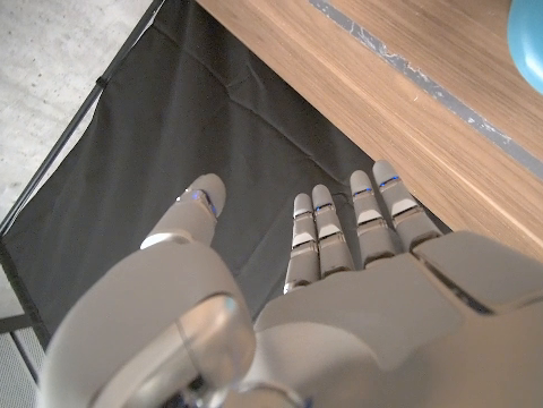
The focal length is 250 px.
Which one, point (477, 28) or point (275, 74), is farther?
point (275, 74)

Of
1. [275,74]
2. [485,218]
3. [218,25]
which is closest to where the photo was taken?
[485,218]

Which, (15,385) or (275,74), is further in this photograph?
(15,385)

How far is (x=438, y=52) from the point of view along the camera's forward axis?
199mm

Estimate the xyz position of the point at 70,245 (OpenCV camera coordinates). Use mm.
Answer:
(-529, 103, 737)

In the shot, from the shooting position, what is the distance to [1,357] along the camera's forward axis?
1199 mm

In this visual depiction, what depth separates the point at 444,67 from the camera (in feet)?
0.671

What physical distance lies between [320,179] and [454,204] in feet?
0.817

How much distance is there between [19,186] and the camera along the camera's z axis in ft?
3.134

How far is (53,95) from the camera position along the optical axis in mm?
870

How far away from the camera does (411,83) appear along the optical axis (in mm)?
249

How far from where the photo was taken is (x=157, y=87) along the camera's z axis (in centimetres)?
72.9

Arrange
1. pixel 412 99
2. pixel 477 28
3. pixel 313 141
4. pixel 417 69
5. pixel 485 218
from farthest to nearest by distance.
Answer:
pixel 313 141 → pixel 485 218 → pixel 412 99 → pixel 417 69 → pixel 477 28

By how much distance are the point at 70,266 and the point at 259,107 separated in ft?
2.048

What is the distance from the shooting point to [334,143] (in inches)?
20.94

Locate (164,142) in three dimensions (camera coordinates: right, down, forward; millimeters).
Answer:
(-270, -145, 690)

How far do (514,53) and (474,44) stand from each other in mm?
34

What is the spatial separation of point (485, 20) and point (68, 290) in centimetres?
91.8

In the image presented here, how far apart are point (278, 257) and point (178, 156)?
1.160 ft

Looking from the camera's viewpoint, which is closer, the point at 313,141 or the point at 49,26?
the point at 313,141

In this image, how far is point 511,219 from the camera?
0.268 m

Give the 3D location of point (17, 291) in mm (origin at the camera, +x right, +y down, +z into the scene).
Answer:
(-673, 218, 754)

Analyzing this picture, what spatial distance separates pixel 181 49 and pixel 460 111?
0.712 metres
